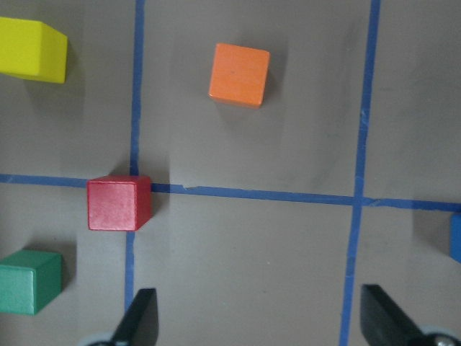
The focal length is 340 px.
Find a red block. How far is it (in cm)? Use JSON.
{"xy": [119, 198], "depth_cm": 31.7}
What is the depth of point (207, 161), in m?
0.361
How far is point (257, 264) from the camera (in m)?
0.371
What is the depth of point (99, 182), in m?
0.317
